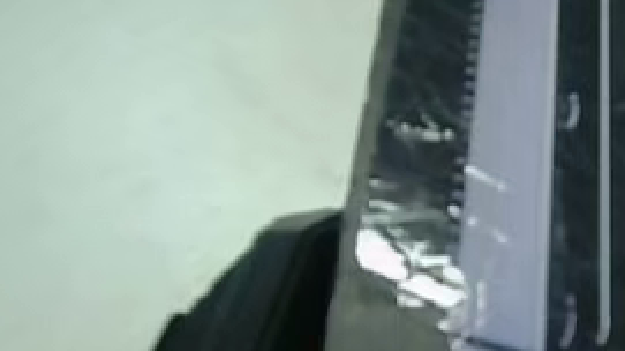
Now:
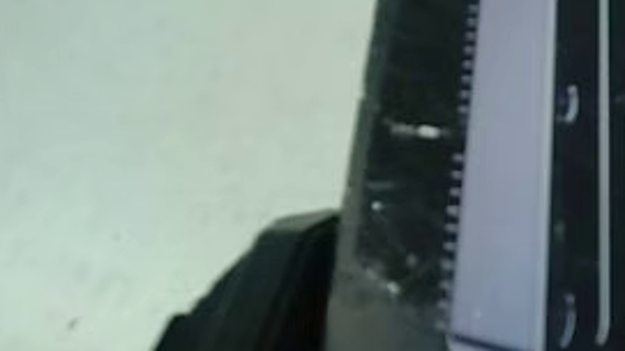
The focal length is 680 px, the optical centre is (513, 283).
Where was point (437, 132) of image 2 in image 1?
moved
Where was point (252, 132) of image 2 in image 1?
out of view
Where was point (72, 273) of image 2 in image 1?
out of view
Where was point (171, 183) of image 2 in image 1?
out of view
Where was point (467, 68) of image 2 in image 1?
moved
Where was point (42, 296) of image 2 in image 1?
out of view
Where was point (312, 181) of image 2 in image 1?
out of view
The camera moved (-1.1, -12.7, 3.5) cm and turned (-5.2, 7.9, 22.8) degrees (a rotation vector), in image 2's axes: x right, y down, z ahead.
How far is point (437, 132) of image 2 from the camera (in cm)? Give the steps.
In image 1: it moved, so can't triangulate
Depth ≈ 10.7 cm
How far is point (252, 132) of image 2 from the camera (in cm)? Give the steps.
In image 1: out of view, so can't triangulate
Depth ≈ 14.8 cm
